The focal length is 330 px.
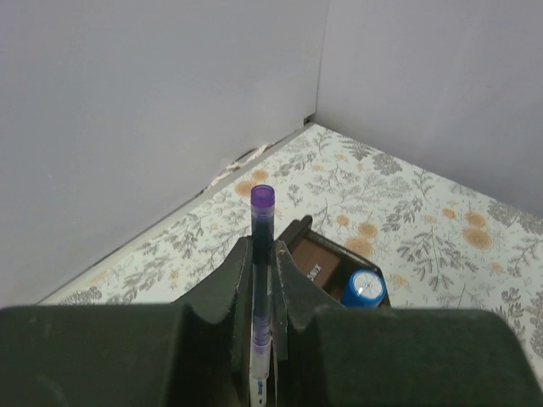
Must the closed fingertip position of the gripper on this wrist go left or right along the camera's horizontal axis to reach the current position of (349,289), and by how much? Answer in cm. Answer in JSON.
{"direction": "right", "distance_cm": 6.4}

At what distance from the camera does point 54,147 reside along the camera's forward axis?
355 mm

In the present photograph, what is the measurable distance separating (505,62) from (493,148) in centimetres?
13.6

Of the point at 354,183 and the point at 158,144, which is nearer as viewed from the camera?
the point at 158,144

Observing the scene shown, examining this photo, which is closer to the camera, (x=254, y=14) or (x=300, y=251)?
(x=300, y=251)

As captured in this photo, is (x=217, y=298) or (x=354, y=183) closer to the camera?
(x=217, y=298)

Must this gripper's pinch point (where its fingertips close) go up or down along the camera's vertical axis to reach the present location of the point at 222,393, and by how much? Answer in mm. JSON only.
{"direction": "down", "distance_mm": 21}

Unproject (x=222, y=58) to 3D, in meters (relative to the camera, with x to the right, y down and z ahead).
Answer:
(-0.061, -0.214, 0.480)

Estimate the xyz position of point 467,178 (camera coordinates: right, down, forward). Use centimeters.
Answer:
(36.9, -5.1, 60.1)

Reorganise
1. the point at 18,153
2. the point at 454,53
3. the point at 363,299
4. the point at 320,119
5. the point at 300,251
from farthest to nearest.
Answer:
the point at 320,119
the point at 454,53
the point at 18,153
the point at 300,251
the point at 363,299

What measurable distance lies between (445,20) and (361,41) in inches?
5.57

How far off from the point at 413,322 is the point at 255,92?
1.909 feet

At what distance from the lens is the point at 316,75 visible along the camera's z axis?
687mm

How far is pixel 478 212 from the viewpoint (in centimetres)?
52.4

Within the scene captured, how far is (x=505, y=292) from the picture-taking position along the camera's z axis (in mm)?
419

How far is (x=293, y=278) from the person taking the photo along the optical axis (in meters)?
0.097

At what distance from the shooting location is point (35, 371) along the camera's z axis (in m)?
0.030

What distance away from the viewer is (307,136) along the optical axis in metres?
0.672

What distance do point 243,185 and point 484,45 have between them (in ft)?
1.387

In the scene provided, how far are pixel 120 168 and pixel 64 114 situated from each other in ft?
0.327

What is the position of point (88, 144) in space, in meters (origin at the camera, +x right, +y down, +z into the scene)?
(-0.205, -0.072, 0.384)

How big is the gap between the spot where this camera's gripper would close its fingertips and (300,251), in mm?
151

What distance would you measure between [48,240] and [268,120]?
0.416 meters

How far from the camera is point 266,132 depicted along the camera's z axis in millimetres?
657

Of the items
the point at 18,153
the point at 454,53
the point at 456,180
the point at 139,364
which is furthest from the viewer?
the point at 456,180

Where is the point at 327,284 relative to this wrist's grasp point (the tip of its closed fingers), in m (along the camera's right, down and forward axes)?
(0.053, 0.046, 0.126)

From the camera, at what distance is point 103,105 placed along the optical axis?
0.376 meters
